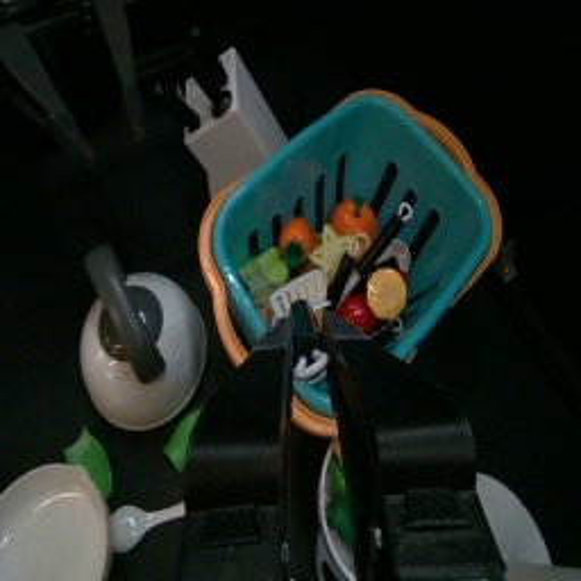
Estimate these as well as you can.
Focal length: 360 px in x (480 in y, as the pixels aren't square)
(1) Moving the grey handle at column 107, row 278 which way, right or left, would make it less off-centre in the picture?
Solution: right
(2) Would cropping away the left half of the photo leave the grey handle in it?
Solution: no
